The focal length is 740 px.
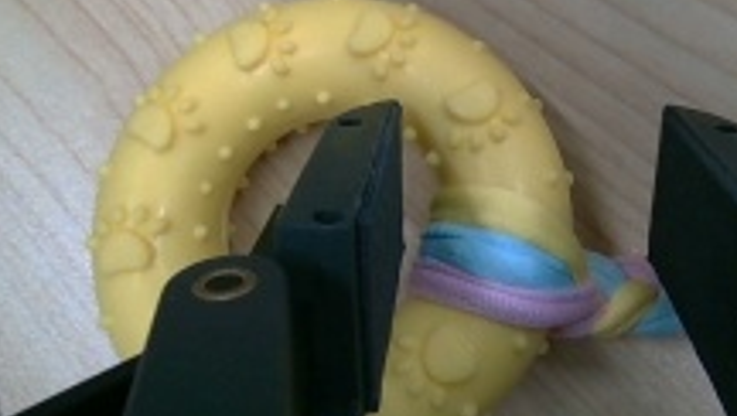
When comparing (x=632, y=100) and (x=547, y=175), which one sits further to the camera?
(x=632, y=100)

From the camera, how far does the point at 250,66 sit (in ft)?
0.368

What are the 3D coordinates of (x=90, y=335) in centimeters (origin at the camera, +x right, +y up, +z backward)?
(-4.3, -2.0, -12.6)

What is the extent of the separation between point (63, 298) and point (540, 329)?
7.9cm

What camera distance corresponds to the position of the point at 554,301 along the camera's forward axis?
8.7cm

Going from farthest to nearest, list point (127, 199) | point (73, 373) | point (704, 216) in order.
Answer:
point (73, 373) → point (127, 199) → point (704, 216)

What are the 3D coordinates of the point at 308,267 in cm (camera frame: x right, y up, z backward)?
(-0.6, -0.6, -7.5)

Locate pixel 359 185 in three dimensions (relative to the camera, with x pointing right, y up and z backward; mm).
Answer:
(-1, 2, -79)

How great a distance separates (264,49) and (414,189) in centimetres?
2.9

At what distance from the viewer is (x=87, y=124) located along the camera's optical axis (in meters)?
0.133

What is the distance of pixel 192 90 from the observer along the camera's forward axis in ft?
0.381

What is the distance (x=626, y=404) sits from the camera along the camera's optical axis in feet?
0.363

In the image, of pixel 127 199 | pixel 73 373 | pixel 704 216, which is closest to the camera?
pixel 704 216

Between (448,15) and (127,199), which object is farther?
(448,15)

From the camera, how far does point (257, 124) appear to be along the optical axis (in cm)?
10.2

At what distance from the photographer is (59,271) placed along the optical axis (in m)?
0.129

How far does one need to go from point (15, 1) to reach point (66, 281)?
0.052 meters

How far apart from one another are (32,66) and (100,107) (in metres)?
0.015

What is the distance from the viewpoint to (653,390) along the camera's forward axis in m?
0.111

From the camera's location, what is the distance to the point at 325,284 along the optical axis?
0.075 m

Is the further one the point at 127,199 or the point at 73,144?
the point at 73,144

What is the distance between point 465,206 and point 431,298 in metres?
0.014
